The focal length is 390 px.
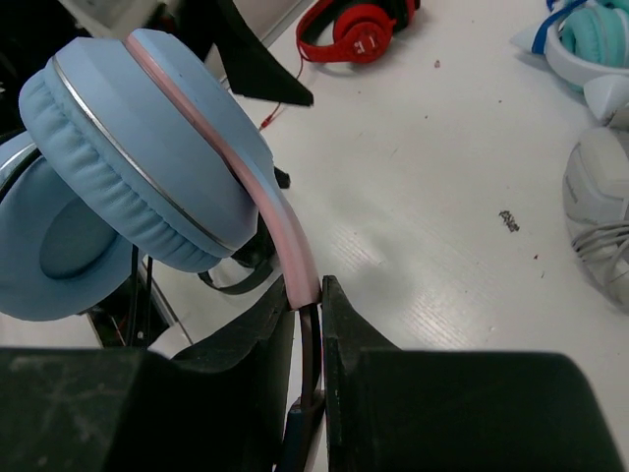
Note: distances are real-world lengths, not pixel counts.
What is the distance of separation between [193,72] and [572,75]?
0.456 m

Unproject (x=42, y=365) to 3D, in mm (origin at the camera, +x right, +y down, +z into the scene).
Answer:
(-24, 12, 33)

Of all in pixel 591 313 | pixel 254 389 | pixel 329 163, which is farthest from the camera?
pixel 329 163

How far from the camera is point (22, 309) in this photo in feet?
0.534

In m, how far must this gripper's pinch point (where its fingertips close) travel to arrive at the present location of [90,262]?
0.103

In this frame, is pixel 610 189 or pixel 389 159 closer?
pixel 610 189

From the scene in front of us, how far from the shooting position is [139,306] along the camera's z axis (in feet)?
1.917

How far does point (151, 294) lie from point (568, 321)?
1.803 ft

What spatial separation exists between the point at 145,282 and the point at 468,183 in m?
0.483

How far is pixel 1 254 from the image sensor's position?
144 mm

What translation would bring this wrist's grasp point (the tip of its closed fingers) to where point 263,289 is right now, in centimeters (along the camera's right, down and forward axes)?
(-7.3, 5.6, 36.9)

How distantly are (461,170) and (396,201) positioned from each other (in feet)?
0.285

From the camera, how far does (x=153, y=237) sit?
0.112 m

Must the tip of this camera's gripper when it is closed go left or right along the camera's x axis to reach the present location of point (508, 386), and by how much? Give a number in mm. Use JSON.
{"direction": "right", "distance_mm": 21}

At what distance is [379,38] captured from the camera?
55.2 centimetres

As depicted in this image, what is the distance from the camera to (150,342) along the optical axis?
55.3 cm

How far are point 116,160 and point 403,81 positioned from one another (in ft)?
1.751

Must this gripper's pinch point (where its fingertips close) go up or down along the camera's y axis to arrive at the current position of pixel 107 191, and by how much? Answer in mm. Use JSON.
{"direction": "up", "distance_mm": 31}

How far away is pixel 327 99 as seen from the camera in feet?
2.000

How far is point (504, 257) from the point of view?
0.415 meters

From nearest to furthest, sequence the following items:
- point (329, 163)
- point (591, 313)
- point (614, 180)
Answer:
point (614, 180) < point (591, 313) < point (329, 163)

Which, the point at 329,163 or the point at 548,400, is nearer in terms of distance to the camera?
the point at 548,400

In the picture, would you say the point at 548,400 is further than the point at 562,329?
No

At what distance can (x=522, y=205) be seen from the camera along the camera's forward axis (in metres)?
0.429

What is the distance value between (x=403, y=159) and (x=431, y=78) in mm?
137

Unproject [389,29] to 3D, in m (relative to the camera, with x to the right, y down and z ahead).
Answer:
(0.096, -0.296, 0.555)

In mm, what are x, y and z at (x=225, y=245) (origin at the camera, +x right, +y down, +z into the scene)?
(-32, 4, 125)
